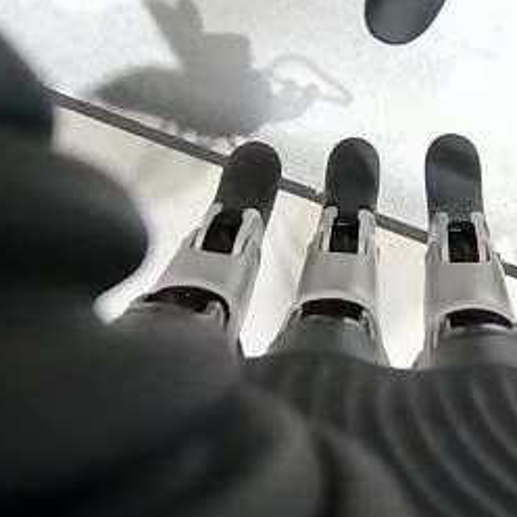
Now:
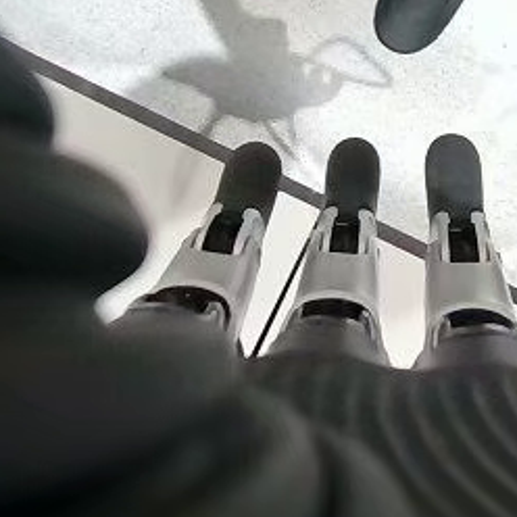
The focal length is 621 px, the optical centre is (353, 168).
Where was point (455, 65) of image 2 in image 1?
[450, 52]
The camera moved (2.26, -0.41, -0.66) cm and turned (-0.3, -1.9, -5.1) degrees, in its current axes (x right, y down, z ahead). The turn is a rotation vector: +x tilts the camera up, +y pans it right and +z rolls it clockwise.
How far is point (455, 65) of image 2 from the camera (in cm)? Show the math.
Same point in image 1: (450, 52)
Lens distortion: small
With the camera's turn undone = (450, 52) rotated by (0.3, 1.9, 5.1) degrees = (481, 58)
Shift in x = 481 − 455 = 26 px
Pixels from centre = 481 − 353 = 128 px
Depth = (focal length × move right − pixels from centre × move ahead) ÷ shift = (621 × 2.26 − 128 × (-0.66)) ÷ 26 = (1403.46 − (-84.48)) ÷ 26 = 1487.94 ÷ 26 = 57.2 cm
